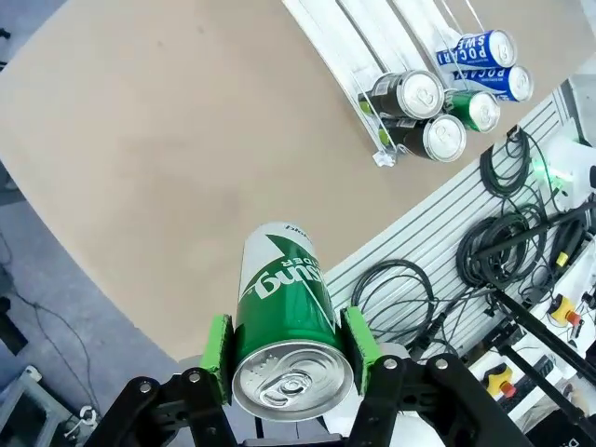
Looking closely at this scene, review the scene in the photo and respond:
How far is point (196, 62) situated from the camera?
406 mm

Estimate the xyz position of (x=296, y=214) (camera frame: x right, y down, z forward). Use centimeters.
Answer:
(0.1, -1.8, 49.9)

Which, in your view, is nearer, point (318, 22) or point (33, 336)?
point (318, 22)

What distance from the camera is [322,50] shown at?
16.62 inches

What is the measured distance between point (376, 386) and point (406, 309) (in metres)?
0.730

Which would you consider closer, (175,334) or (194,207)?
(194,207)

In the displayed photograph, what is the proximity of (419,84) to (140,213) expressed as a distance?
1.333 feet

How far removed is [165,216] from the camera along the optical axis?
466 mm

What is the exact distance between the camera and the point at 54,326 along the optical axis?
1395 mm

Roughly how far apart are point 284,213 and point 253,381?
15.04 inches

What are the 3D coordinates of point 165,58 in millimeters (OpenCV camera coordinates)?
(-177, -229, 396)

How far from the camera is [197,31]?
0.391 metres

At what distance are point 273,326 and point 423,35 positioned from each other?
0.496 m

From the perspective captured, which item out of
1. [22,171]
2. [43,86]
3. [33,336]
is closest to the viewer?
[43,86]

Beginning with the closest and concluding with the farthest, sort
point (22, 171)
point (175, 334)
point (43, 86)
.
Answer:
1. point (43, 86)
2. point (22, 171)
3. point (175, 334)

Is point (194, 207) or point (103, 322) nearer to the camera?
point (194, 207)

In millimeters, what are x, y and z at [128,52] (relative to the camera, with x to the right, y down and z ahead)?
(-230, -240, 382)

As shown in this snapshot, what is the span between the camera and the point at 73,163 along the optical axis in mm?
415

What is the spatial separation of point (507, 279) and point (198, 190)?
2.597ft

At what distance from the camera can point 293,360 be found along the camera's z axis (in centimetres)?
12.0

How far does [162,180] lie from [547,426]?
1869 millimetres

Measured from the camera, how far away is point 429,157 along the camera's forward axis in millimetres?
361

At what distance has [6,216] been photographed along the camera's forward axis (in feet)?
3.907
